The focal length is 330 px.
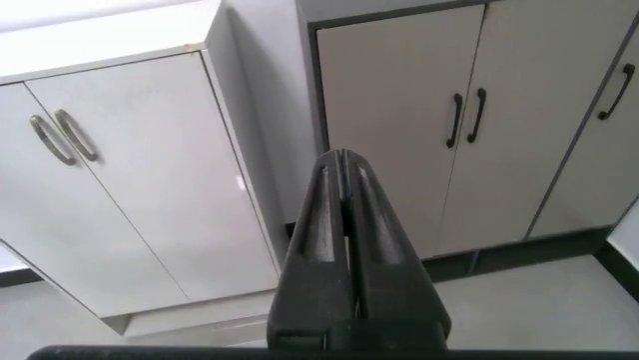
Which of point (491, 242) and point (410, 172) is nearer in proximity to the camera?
point (410, 172)

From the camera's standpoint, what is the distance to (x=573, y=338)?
0.95 metres

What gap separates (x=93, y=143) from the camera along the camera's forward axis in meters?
0.63

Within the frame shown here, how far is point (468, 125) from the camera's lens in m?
0.75

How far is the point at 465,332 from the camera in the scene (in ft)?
3.21

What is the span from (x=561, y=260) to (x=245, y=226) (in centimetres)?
106.6

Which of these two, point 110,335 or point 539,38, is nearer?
point 539,38

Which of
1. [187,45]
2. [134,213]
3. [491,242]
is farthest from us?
[491,242]

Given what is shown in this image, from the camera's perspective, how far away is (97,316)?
1006 mm

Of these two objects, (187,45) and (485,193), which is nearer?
(187,45)

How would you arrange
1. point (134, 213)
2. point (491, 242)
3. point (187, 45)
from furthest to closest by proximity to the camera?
point (491, 242) → point (134, 213) → point (187, 45)

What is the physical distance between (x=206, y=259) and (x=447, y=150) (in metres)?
0.72

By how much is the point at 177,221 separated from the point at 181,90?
14.85 inches

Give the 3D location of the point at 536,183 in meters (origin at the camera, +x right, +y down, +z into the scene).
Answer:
(0.641, 0.024, 0.961)

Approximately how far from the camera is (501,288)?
1.06m

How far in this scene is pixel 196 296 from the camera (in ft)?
3.50

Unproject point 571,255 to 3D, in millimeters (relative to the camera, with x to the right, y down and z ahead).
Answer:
(872, 276, 1122)

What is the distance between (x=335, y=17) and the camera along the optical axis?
543 millimetres

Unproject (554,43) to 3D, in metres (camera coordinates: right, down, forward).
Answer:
(0.466, -0.259, 0.646)

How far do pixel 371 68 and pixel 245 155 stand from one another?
1.059ft

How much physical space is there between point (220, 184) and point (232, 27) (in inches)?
14.80

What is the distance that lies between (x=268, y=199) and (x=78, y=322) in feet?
2.46

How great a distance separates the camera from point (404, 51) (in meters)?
0.60
